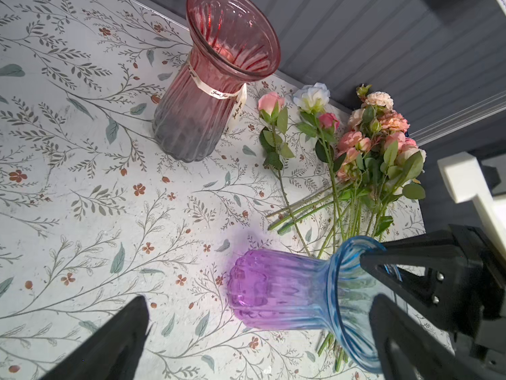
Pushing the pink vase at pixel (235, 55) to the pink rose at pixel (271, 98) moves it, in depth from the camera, farther
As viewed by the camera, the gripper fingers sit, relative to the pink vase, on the right.
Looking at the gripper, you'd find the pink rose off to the right in this shot.
